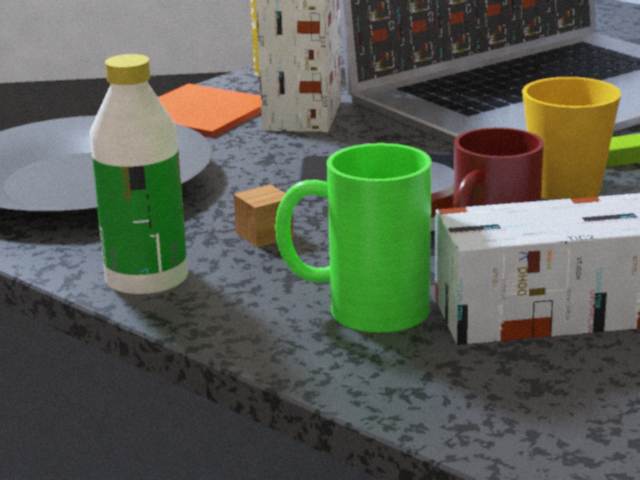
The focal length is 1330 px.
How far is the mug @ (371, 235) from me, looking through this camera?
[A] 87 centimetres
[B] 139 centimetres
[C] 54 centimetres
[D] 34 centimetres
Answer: A
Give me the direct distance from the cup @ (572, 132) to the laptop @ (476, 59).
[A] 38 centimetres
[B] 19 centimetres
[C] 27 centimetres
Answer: A
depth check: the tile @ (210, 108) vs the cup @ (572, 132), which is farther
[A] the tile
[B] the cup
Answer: A
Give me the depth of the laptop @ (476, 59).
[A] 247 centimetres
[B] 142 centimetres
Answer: B
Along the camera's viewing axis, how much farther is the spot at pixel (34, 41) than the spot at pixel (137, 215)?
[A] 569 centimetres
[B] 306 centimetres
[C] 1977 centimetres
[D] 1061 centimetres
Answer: B
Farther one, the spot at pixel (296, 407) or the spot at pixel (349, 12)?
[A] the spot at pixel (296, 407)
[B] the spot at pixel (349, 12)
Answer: B
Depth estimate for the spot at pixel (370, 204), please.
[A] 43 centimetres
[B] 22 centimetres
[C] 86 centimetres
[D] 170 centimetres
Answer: C
